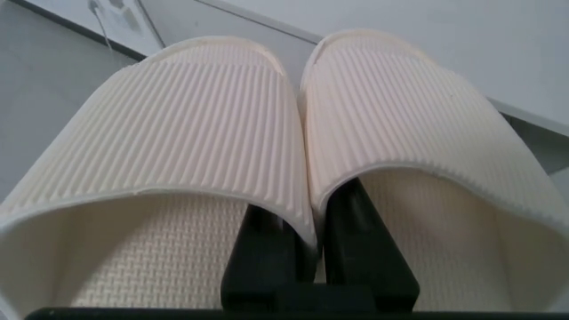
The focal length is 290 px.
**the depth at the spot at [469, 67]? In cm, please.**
29.4 centimetres

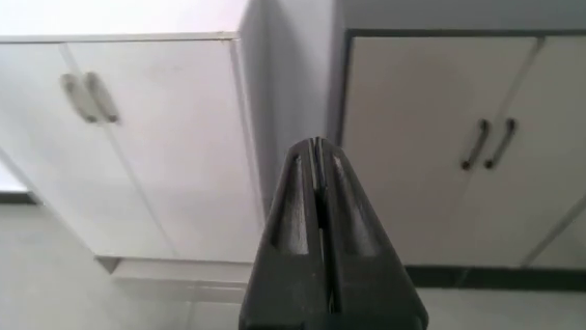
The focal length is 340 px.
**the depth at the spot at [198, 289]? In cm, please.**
109.2 centimetres

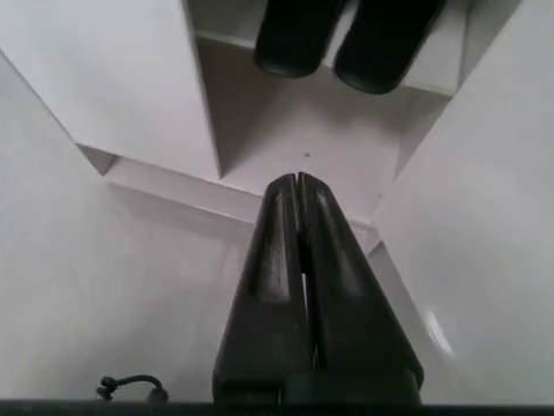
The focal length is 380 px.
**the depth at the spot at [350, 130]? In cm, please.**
69.8 centimetres

